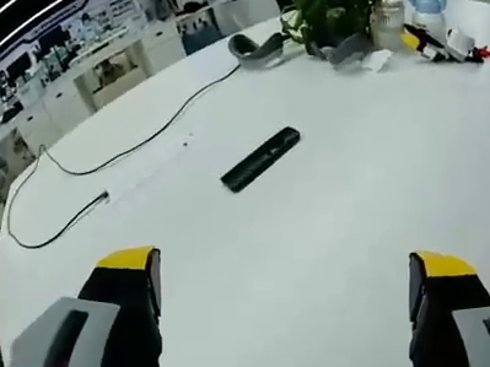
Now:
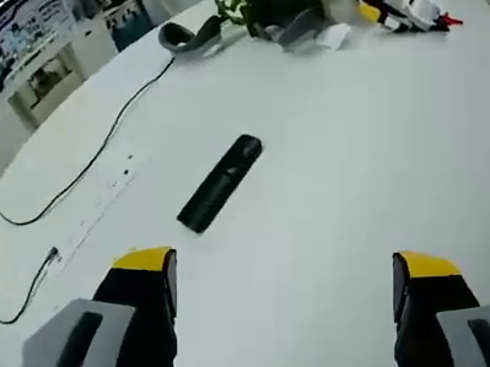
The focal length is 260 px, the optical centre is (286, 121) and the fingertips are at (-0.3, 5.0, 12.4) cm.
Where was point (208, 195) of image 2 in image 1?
[248, 166]
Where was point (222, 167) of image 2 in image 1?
[266, 148]
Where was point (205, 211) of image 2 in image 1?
[244, 177]
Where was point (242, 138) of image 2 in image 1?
[285, 129]
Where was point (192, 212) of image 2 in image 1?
[232, 177]
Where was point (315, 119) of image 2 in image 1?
[348, 123]
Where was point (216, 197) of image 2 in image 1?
[255, 168]
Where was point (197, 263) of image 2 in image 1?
[227, 214]
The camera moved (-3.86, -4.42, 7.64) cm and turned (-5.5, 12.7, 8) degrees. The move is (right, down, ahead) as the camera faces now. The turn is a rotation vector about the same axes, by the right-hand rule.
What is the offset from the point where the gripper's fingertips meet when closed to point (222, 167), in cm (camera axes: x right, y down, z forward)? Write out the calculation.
Match in image 1: (266, 148)
Lens distortion: small
Without the rotation = (266, 148) rotated by (5.5, -12.7, -8) degrees = (209, 130)
Disparity in y = 130 - 167 = -37 px
Pixels from centre = 130 - 121 = 9 px
Depth = (focal length × move down - pixels from centre × move ahead) / disparity = (260 × (-4.42) - 9 × 7.64) / (-37) = (-1149.2 - 68.76) / (-37) = -1217.96 / (-37) = 32.9 cm
Right of the camera ≈ -8.3 cm
Down from the camera ≈ 6.0 cm
From the fingertips = (right, down, depth) - fingertips = (-8.3, 6.0, 32.9) - (-0.3, 5.0, 12.4) = (-8.0, 1.0, 20.5) cm
Between the fingers? no
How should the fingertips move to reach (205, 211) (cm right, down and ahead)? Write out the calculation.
Match in image 1: (244, 177)
Lens distortion: too large to triangulate
Depth by eye ≈ 28.6 cm
Right of the camera ≈ -9.6 cm
Down from the camera ≈ 10.8 cm
From the fingertips = (right, down, depth) - fingertips = (-9.6, 10.8, 28.6) - (-0.3, 5.0, 12.4) = (-9.3, 5.8, 16.2) cm
Between the fingers? no
